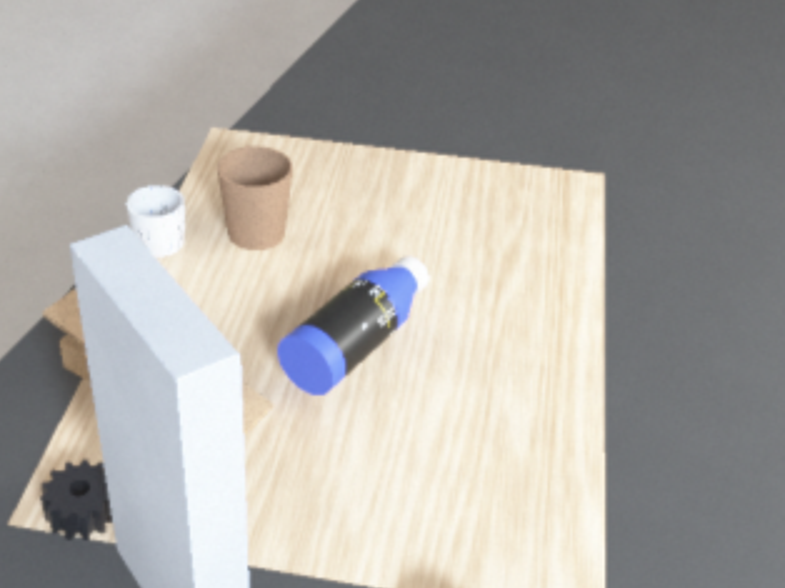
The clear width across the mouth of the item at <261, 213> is 5.9 cm.
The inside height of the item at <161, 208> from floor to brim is 3.9 cm.
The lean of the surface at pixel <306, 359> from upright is 1°.
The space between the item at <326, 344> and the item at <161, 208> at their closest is 16.2 cm.
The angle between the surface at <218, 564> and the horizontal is 90°.
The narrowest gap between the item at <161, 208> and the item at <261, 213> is 3.1 cm.
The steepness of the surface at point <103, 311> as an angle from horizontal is 89°.
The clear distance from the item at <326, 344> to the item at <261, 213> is 10.3 cm.
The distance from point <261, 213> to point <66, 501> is 31.3 cm.
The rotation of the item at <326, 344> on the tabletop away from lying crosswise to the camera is 55°.
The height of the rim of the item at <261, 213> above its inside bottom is 6.3 cm.
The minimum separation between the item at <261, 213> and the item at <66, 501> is 27.0 cm.
